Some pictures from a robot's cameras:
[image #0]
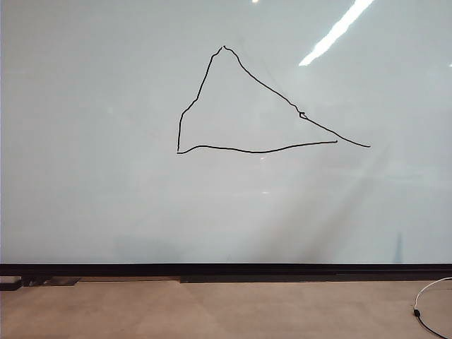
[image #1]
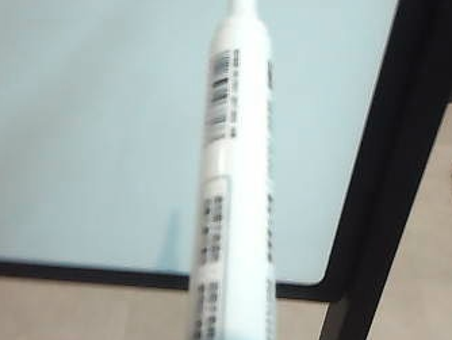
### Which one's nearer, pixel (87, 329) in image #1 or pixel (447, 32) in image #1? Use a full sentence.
Checking pixel (87, 329) in image #1 against pixel (447, 32) in image #1, the one with less depth is pixel (447, 32) in image #1.

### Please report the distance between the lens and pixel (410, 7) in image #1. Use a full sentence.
The z-distance from the camera to pixel (410, 7) in image #1 is 293 millimeters.

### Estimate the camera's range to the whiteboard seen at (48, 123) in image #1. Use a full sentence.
The whiteboard seen at (48, 123) in image #1 sits 352 millimeters from the camera.

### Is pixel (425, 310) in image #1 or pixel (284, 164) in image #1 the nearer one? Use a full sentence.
Of pixel (425, 310) in image #1 and pixel (284, 164) in image #1, the shallower in depth is pixel (284, 164) in image #1.

